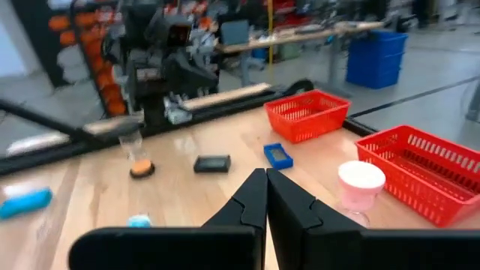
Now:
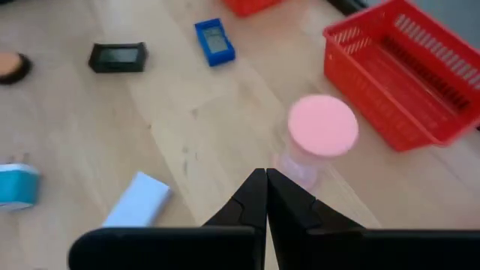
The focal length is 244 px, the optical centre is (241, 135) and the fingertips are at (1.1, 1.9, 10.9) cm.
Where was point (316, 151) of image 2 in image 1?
[360, 185]
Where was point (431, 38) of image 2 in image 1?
[436, 146]
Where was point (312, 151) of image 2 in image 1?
[356, 185]
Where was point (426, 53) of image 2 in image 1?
[437, 157]
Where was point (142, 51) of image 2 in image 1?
[228, 160]
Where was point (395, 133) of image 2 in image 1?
[430, 208]
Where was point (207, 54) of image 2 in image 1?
[273, 162]
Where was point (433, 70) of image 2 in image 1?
[446, 167]
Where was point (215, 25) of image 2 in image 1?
[277, 147]
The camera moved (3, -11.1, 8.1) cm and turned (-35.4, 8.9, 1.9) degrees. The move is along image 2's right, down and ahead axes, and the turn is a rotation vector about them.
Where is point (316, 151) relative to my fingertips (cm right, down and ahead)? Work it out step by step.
Match in image 1: (360, 185)
Lens distortion: small
Without the rotation = (360, 185) rotated by (35.4, -8.9, -1.9) degrees = (321, 25)
Shift in y = 25 - 151 = -126 px
Pixels from centre = 25 - 135 = -110 px
Depth = (focal length · move down - pixels from centre · move ahead) / shift = (244 · (-11.1) - (-110) · 8.1) / (-126) = (-2708.4 - (-891)) / (-126) = -1817.4 / (-126) = 14.4 cm
Right of the camera = (x - centre x) · depth / focal length = (316 - 241) · 14.4 / 244 = 4.4 cm
Down from the camera = (y - centre y) · depth / focal length = (151 - 135) · 14.4 / 244 = 0.9 cm
From the fingertips = (right, down, depth) - fingertips = (4.4, 0.9, 14.4) - (1.1, 1.9, 10.9) = (3.3, -1.0, 3.5) cm
Would closing now pinch that exact spot? no
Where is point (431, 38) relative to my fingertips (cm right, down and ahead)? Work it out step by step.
Match in image 1: (436, 146)
Lens distortion: small
Without the rotation = (436, 146) rotated by (35.4, -8.9, -1.9) degrees = (406, -21)
Shift in y = -21 - 38 = -59 px
Pixels from centre = -21 - 135 = -156 px
Depth = (focal length · move down - pixels from centre · move ahead) / shift = (244 · (-11.1) - (-156) · 8.1) / (-59) = (-2708.4 - (-1263.6)) / (-59) = -1444.8 / (-59) = 24.5 cm
Right of the camera ≈ 19.3 cm
Down from the camera ≈ -9.9 cm
From the fingertips = (right, down, depth) - fingertips = (19.3, -9.9, 24.5) - (1.1, 1.9, 10.9) = (18.2, -11.8, 13.6) cm
Would closing now pinch that exact spot? no
